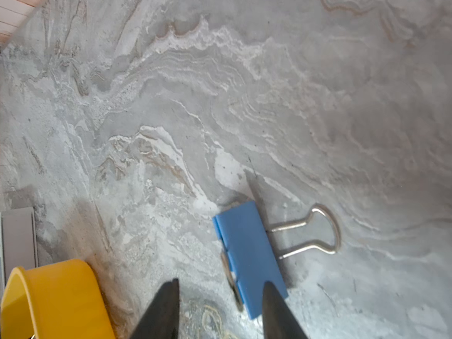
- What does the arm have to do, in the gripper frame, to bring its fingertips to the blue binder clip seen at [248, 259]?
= Right: 0.014 metres; down: 0.020 metres; forward: 0.033 metres.
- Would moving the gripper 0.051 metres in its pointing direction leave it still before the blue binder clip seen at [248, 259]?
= No.
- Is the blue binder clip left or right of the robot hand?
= right
